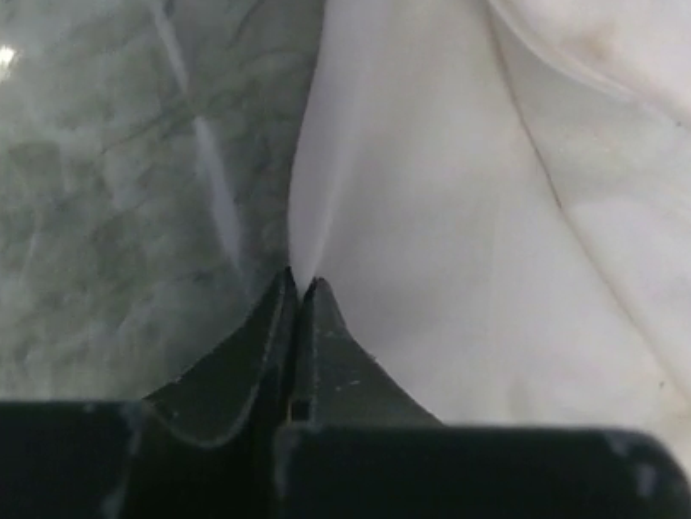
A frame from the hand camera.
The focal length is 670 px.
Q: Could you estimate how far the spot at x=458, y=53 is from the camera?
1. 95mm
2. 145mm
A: 2
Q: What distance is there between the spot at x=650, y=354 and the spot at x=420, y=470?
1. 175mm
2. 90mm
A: 1
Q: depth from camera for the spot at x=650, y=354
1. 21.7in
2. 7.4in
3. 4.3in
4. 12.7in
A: 2
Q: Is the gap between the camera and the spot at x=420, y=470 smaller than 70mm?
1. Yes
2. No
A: 1
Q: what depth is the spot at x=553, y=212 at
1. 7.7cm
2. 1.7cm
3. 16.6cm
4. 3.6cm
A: 3
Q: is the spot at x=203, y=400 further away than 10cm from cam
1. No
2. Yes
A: 1
